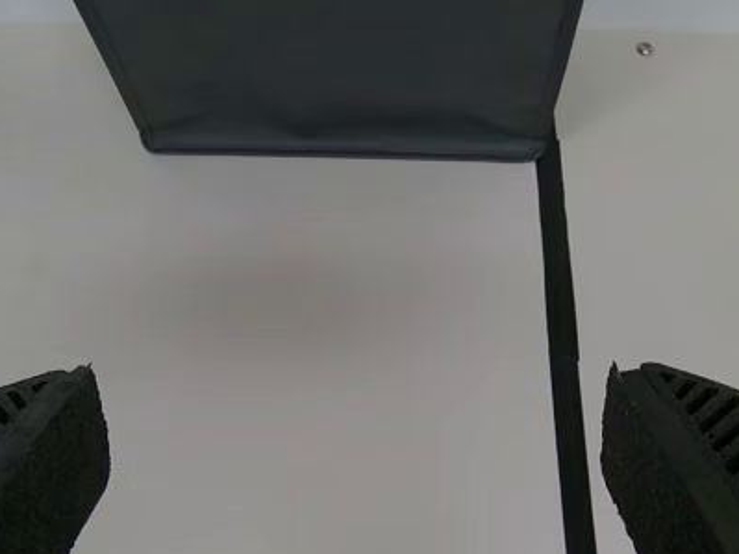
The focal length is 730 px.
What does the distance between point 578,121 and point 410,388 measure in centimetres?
25.2

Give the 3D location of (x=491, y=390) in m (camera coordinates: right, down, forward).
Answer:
(0.077, 0.071, 0.452)

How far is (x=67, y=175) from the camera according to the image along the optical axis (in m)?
0.544

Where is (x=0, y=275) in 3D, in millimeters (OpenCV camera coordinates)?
(-249, 0, 505)

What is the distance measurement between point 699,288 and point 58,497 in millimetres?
468

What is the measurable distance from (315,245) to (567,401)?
199mm

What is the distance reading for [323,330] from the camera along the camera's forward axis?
0.476 metres

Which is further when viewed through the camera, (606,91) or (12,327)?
(606,91)

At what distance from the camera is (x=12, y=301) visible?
0.495 meters

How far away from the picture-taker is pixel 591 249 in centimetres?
50.1

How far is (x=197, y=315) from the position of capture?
0.485 metres

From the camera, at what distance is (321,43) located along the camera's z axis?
461 millimetres

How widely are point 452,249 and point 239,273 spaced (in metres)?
0.146

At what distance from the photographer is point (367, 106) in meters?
0.509

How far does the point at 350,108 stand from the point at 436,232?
0.336ft

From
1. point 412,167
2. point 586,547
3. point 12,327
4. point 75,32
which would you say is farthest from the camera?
point 75,32

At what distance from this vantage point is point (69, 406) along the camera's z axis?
0.340ft

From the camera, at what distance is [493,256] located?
50.0cm

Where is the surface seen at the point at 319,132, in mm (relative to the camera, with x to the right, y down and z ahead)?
(-35, -103, 536)

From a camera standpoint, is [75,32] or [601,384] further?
[75,32]

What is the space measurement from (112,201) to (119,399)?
15.2cm

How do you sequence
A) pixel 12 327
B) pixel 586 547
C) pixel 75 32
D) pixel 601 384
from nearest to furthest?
pixel 586 547, pixel 601 384, pixel 12 327, pixel 75 32

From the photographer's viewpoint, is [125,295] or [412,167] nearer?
[125,295]
